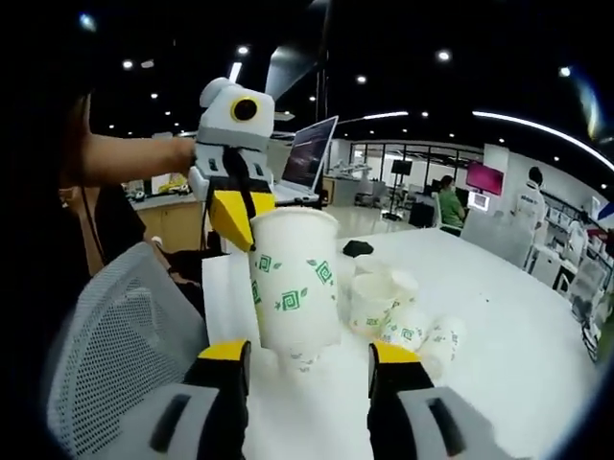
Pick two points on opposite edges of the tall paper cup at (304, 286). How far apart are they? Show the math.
Actual size ≈ 5.3 cm
Opposite edges: (253, 288), (337, 286)
Size in the image = sqrt((337 - 253)^2 + (288 - 286)^2) = 84 px
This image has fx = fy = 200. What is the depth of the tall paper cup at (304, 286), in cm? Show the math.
Depth = focal length * actual size / size in the image = 200 * 5.3 / 84 = 12.6 cm
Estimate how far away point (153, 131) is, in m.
3.73
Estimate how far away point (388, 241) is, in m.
0.73
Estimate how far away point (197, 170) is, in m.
0.14
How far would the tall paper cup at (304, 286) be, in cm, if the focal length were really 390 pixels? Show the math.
Depth = focal length * actual size / size in the image = 390 * 5.3 / 84 = 24.6 cm
